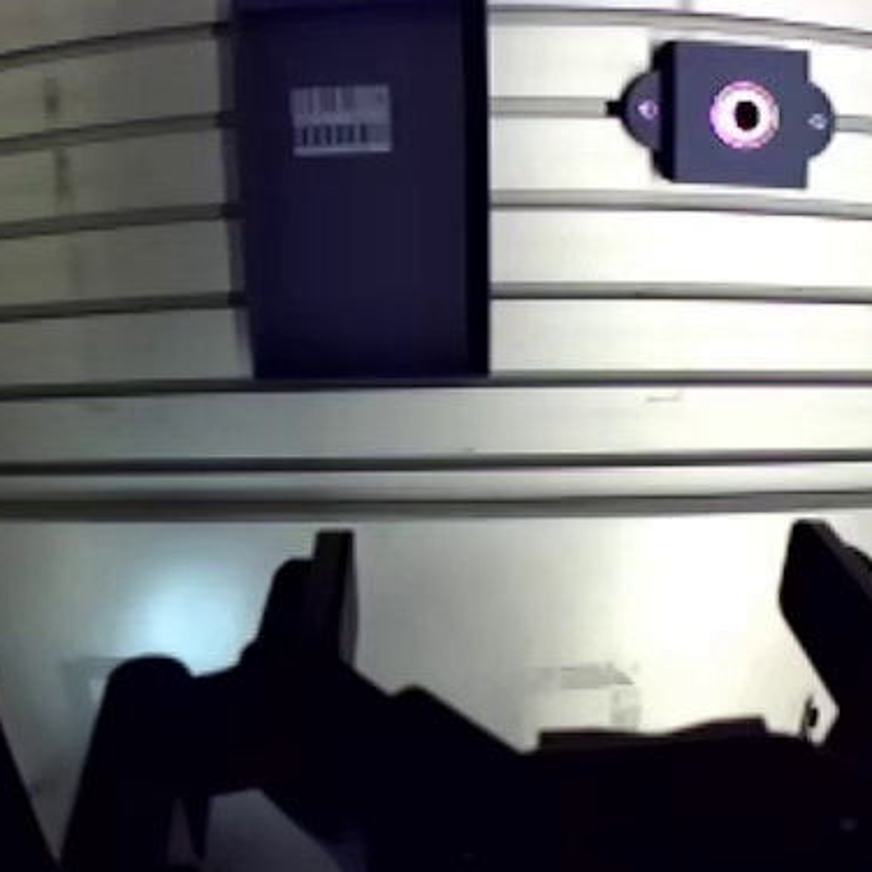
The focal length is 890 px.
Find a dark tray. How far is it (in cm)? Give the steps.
Pixel: (365, 253)
Opposite edges: (237, 190), (488, 190)
Apparent size = 488 - 237 = 251 px
Physical size ≈ 12.7 cm
Depth = focal length × physical size / apparent size = 890 × 12.7 / 251 = 45.0 cm
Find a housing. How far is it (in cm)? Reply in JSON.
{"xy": [689, 131], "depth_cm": 41.4}
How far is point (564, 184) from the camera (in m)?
0.451
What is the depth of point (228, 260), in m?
0.474
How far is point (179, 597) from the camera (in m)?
0.541
